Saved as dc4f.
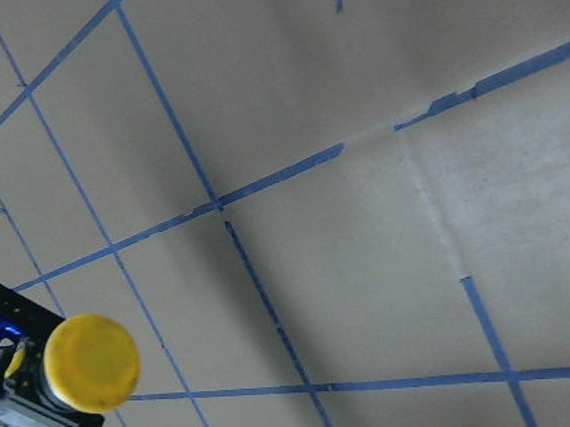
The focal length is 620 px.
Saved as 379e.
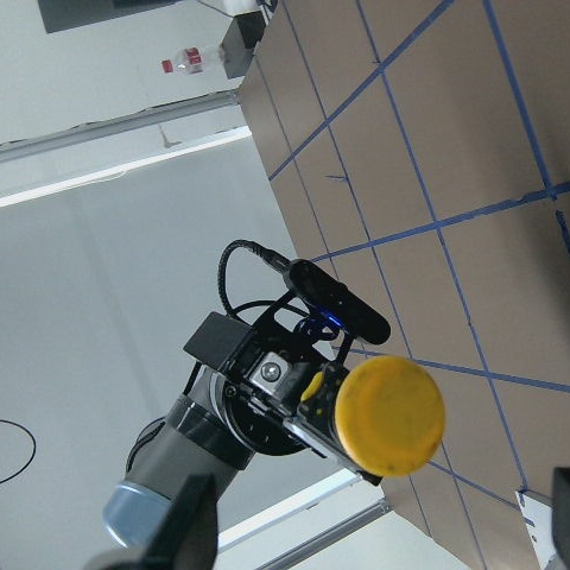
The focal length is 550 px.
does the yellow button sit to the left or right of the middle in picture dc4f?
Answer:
Left.
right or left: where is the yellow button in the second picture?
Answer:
Right.
